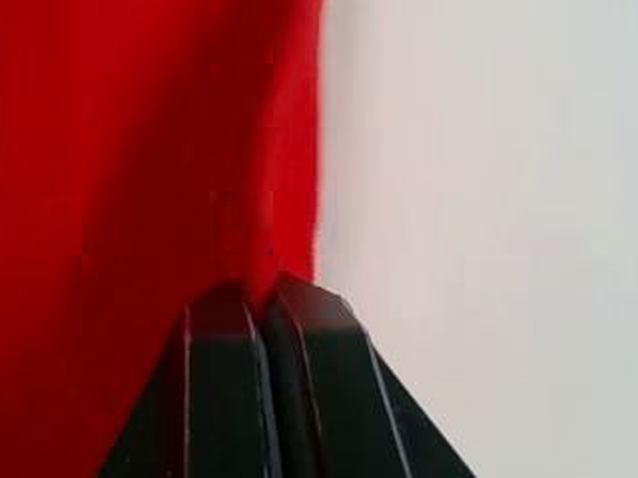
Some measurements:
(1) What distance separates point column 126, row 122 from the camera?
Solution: Approximately 15.3 cm.
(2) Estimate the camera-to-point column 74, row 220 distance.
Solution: Point column 74, row 220 sits about 14.1 cm away.
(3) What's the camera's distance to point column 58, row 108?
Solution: 15.1 cm.
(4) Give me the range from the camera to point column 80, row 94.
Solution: Point column 80, row 94 sits about 15.4 cm away.
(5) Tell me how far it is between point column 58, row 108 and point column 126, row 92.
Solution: 1.4 cm
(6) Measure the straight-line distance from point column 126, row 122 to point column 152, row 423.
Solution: That's roughly 9.7 cm.
